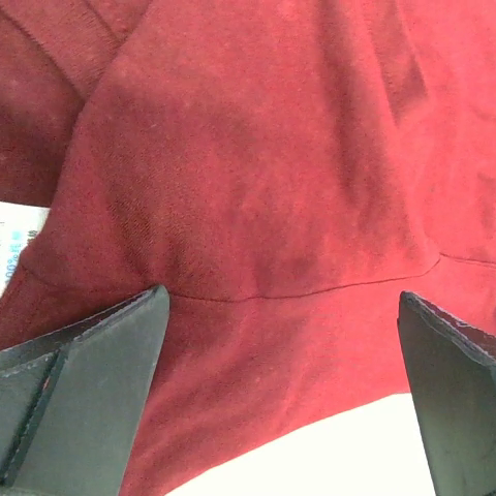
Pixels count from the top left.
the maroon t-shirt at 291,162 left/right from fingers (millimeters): right: 3
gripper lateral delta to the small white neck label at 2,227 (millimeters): left: 76
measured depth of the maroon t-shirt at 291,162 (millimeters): 174
